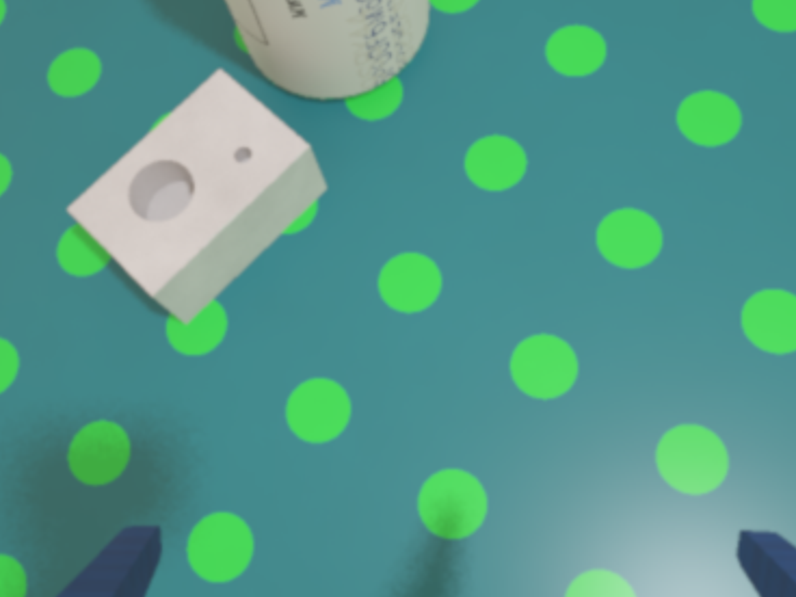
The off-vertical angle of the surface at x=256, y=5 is 0°.
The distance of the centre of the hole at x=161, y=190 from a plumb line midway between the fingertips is 6.1 inches.
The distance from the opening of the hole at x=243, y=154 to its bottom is 0.3 inches.
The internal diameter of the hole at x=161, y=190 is 0.9 inches.
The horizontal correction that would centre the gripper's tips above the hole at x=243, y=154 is 5.9 inches.
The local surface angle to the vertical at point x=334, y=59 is 0°.
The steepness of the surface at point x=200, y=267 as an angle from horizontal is 89°.
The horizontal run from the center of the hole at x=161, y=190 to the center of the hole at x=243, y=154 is 1.2 inches.
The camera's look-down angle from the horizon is 71°.
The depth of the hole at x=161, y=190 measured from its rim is 0.7 inches.
